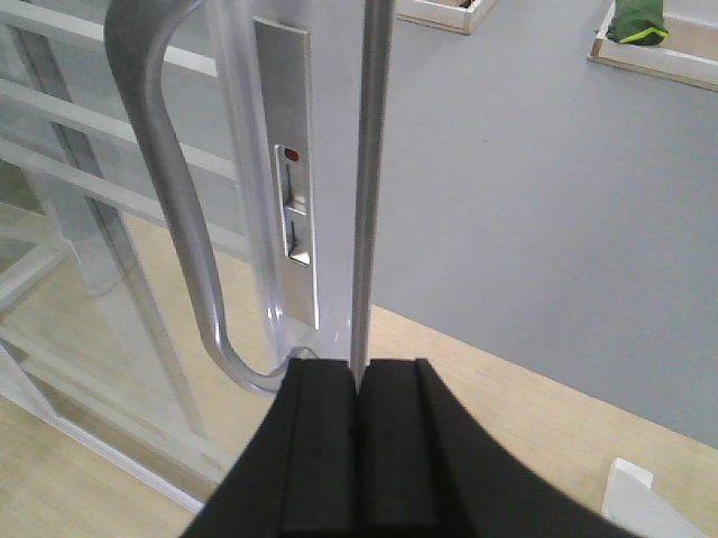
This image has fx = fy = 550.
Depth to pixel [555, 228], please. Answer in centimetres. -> 163 centimeters
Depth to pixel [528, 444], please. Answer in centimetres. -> 116 centimeters
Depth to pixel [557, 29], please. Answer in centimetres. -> 249 centimeters
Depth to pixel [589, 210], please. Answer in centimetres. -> 169 centimeters
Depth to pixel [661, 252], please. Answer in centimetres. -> 157 centimeters
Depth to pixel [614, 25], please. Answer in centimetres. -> 233 centimeters
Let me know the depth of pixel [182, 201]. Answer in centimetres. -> 31 centimeters
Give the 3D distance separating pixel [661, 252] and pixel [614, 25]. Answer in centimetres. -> 122 centimeters
